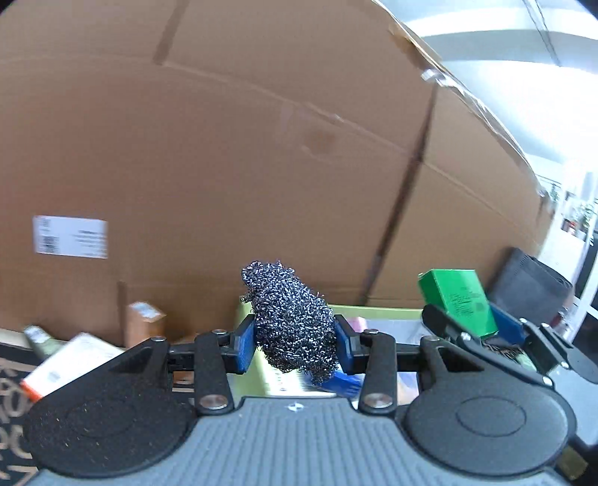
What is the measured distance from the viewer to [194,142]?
8.09 inches

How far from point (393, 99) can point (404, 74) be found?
0.04 metres

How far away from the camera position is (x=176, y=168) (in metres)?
0.21

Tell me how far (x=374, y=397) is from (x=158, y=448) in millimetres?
54

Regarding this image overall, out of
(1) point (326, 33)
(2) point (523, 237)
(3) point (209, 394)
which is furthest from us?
(2) point (523, 237)

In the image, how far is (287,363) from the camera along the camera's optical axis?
12.5 cm

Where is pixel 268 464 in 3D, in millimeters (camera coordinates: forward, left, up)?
(43, 8, -40)

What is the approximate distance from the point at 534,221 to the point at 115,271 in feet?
3.42

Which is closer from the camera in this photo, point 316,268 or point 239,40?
point 239,40

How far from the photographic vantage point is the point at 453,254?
476 millimetres

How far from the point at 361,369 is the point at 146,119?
234 mm

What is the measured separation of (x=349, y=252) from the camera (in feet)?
1.16

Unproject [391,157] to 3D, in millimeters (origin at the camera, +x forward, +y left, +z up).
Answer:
(311, -106, 132)

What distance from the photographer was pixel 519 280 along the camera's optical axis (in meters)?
0.59

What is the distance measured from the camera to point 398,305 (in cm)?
46.3

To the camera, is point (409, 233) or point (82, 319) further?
point (409, 233)

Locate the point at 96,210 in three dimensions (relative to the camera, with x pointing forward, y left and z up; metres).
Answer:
(0.188, 0.188, 0.047)

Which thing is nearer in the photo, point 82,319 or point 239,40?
point 239,40

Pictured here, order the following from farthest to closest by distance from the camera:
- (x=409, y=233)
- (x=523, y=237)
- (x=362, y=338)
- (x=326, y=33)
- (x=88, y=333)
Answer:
(x=523, y=237)
(x=409, y=233)
(x=88, y=333)
(x=326, y=33)
(x=362, y=338)

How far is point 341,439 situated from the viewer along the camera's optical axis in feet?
0.17

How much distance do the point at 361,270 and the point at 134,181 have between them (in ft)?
0.99

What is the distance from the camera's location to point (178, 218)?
233 mm

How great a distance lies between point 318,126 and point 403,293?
0.32 metres
